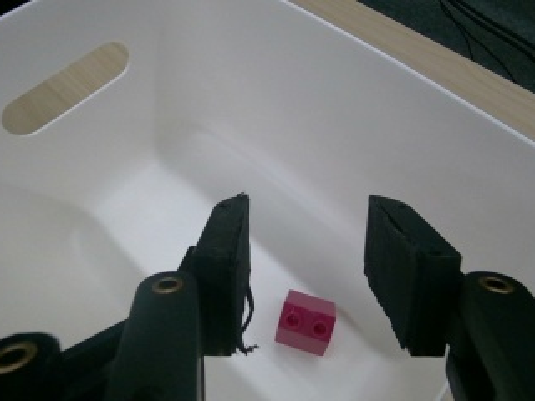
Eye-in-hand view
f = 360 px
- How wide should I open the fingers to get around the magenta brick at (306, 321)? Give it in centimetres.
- 3.2 cm
